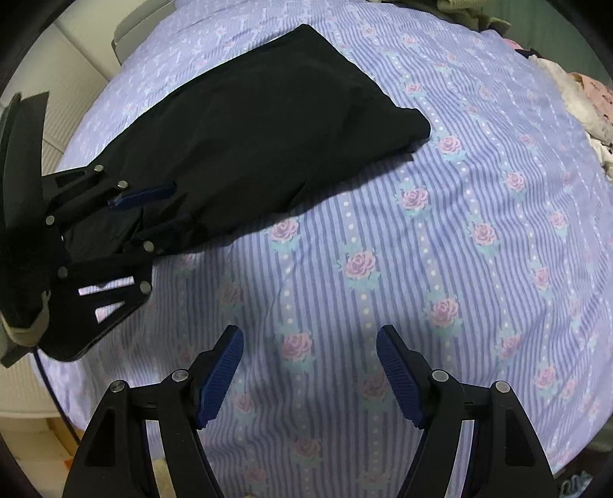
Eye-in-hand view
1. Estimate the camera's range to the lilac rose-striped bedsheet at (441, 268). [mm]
128 mm
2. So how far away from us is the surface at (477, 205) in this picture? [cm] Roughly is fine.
13 cm
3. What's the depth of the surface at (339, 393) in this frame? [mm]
122 mm
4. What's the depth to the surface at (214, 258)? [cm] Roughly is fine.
16 cm
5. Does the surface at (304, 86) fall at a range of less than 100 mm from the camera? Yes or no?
no
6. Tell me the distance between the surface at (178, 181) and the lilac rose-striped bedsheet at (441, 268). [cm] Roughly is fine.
22 cm
